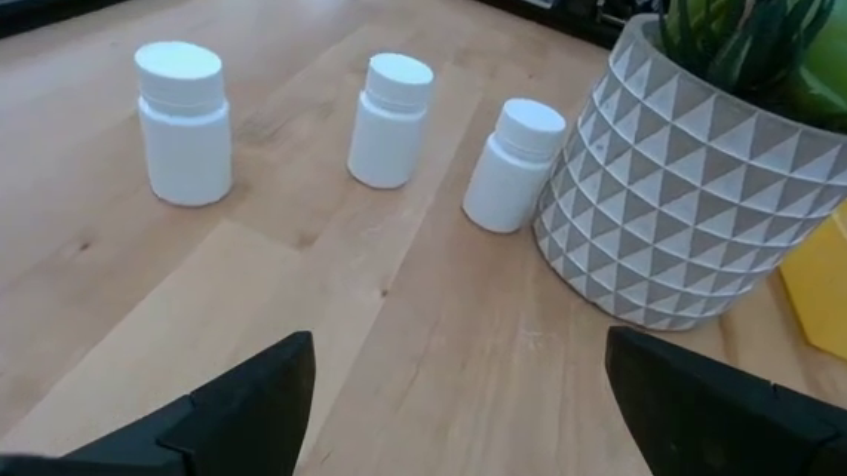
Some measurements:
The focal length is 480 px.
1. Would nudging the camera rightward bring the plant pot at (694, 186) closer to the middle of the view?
yes
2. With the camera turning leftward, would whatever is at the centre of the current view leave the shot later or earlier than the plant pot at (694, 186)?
later
